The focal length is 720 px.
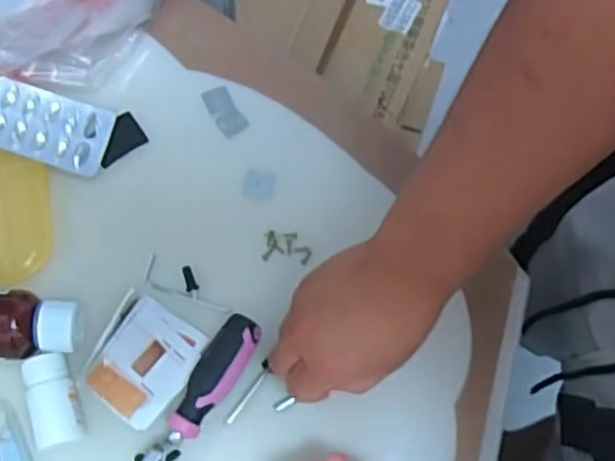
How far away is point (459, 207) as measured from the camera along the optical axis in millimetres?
372

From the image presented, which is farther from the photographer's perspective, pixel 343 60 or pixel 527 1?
pixel 343 60

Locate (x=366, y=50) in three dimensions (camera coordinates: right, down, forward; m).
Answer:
(0.093, -0.283, 1.148)

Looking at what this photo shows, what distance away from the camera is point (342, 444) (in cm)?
48.0

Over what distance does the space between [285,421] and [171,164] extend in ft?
0.670

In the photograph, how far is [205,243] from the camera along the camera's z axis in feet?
1.694

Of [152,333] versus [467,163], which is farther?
[152,333]

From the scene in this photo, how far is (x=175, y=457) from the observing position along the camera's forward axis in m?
0.462

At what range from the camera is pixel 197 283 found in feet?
1.662

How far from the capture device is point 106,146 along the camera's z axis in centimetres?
52.9

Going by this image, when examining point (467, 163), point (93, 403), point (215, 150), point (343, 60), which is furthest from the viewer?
point (343, 60)

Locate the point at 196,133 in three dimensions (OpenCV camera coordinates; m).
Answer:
(-0.084, -0.074, 0.543)

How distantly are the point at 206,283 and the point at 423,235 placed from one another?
0.186 meters

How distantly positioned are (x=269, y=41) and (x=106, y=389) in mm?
871

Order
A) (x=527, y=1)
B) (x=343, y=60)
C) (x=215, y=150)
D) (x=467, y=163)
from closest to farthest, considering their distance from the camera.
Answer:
(x=527, y=1) → (x=467, y=163) → (x=215, y=150) → (x=343, y=60)

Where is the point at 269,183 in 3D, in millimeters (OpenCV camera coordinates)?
(-28, -34, 532)

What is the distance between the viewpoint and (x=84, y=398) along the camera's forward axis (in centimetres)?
47.4

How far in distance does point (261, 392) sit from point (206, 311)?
6.8 centimetres

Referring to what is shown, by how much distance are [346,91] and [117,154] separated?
25.03 inches

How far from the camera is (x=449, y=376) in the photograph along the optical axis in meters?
0.494

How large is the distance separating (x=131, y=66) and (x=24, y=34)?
0.281 ft

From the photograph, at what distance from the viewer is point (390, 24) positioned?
1171 millimetres

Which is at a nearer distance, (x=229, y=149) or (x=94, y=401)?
(x=94, y=401)
